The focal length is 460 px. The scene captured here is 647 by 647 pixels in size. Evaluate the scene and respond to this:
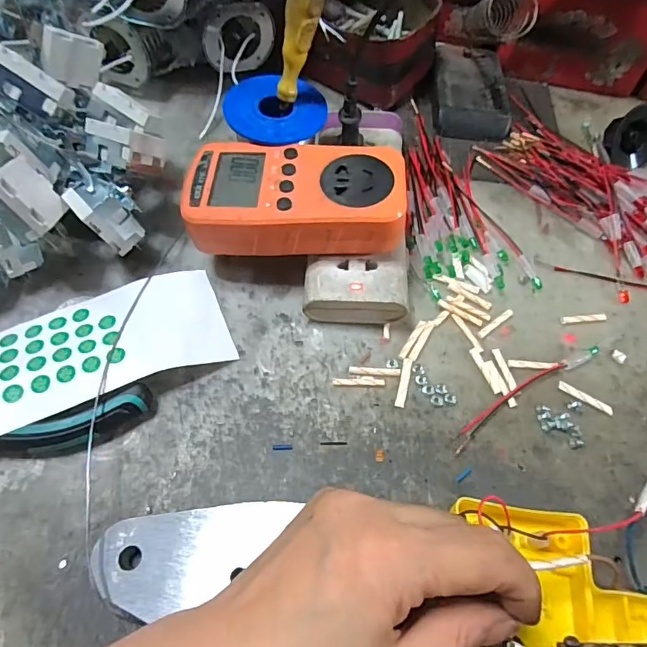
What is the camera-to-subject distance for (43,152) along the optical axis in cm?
27.1

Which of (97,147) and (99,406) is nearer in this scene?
(99,406)

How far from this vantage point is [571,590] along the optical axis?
0.220m

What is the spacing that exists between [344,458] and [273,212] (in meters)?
0.141

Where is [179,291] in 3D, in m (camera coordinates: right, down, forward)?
(-0.090, -0.020, 0.290)

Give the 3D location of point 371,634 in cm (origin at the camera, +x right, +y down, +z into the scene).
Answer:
(1.4, 9.1, 13.6)

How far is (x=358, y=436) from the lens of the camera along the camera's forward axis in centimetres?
25.9

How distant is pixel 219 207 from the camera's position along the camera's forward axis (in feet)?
0.857

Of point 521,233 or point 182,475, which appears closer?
point 182,475

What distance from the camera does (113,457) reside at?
24.6 cm

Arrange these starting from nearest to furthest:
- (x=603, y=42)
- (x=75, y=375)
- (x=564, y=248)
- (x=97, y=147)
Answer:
1. (x=75, y=375)
2. (x=97, y=147)
3. (x=564, y=248)
4. (x=603, y=42)

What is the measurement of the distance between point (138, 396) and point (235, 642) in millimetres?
139

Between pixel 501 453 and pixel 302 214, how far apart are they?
17.3 cm

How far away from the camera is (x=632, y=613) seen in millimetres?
206

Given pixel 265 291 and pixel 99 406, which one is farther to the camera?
pixel 265 291

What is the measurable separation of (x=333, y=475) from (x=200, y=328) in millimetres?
116

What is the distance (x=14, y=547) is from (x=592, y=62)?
542 millimetres

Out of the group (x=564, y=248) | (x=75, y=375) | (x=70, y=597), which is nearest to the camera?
(x=70, y=597)

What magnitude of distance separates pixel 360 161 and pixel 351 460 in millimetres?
173

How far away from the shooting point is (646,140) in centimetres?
37.4

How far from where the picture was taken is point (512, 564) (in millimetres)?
153

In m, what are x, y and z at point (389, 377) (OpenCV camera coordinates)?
(0.039, 0.032, 0.276)

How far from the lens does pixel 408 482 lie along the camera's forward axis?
0.249m
